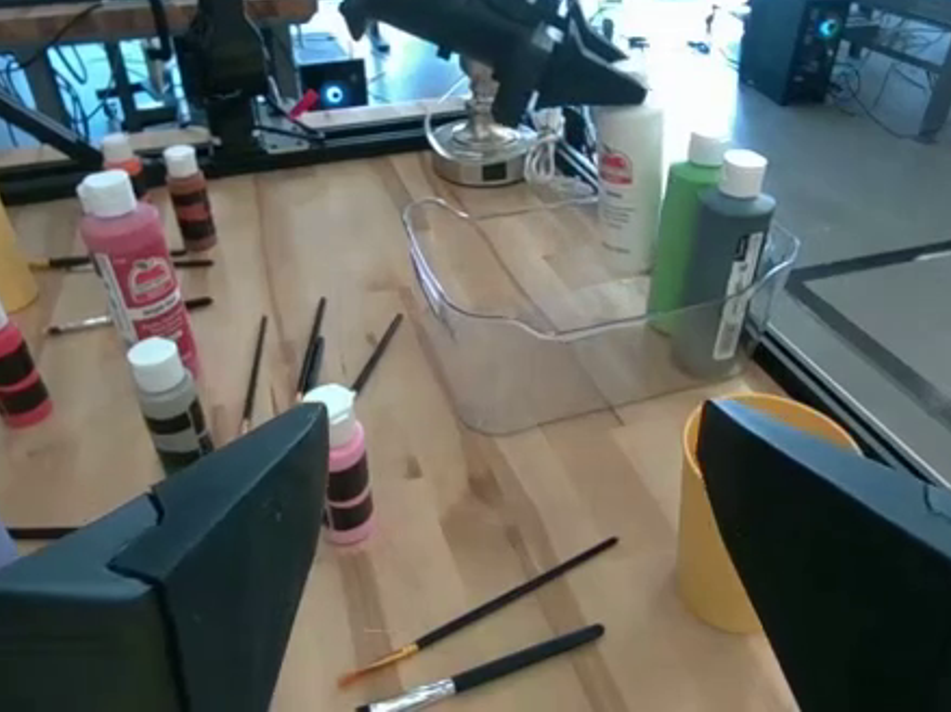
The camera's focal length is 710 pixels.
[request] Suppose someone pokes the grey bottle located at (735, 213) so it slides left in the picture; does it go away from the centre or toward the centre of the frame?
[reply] toward the centre
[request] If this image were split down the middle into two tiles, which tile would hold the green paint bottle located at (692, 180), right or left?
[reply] right
